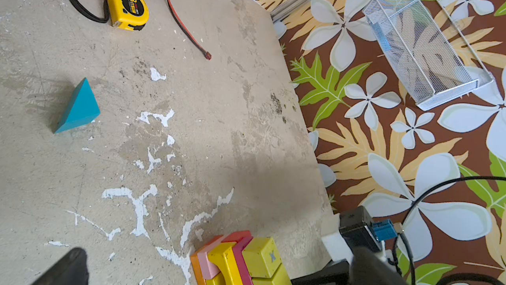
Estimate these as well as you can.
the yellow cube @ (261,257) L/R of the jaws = right
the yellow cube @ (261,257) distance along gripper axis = 0.134 m
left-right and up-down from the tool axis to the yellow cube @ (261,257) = 0.049 m right; 0.176 m down
